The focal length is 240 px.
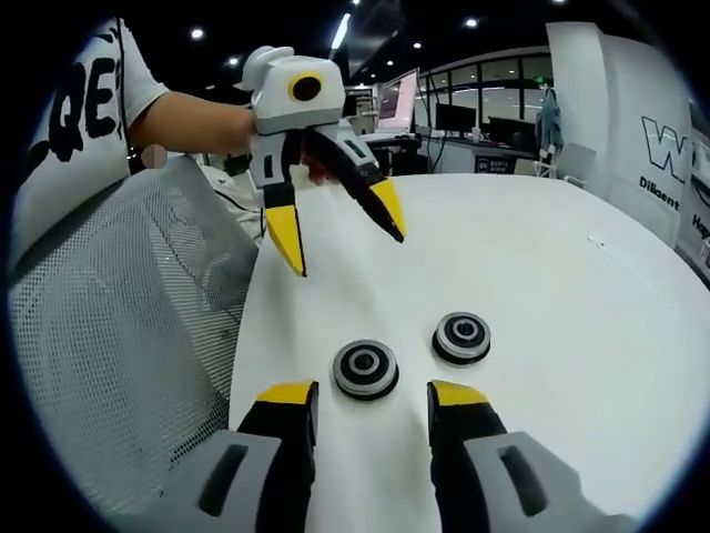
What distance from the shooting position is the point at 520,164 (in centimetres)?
170.1

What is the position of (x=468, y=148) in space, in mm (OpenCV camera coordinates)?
(873, -1044, 1644)

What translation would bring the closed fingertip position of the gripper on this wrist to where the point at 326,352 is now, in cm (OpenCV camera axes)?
(-3.4, 0.1, 4.9)

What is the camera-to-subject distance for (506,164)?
1.68 meters

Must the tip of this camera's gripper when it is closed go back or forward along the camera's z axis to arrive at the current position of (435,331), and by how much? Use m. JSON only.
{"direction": "forward", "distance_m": 0.048}

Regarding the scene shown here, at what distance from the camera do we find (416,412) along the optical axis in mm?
129

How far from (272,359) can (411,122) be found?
0.71 metres

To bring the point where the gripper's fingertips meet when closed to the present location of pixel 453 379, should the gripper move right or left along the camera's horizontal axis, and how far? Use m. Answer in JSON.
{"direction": "right", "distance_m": 0.058}

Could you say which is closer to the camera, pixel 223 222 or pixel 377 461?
pixel 377 461

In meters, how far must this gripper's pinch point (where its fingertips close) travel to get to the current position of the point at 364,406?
0.03

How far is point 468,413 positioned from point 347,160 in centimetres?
18.6

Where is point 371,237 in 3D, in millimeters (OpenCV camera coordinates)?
(8, -49, 325)

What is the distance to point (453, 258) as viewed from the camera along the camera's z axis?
0.880ft

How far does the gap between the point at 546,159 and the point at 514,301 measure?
2.29m

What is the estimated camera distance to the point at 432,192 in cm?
48.6

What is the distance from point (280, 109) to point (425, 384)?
0.23 metres

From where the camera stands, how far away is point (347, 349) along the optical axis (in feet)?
0.51

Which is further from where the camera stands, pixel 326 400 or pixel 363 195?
pixel 363 195

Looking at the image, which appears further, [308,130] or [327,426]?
[308,130]

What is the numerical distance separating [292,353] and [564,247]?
1.332 ft

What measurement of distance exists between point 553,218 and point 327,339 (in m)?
0.49

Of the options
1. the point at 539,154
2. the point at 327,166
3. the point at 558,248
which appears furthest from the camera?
the point at 539,154

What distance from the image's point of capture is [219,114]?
196mm

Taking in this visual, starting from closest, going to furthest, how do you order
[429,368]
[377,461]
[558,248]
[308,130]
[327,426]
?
1. [377,461]
2. [327,426]
3. [429,368]
4. [308,130]
5. [558,248]

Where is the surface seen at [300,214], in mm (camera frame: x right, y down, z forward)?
(-123, -109, 425)

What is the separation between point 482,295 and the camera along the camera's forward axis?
21.1 centimetres

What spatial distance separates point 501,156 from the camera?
5.323ft
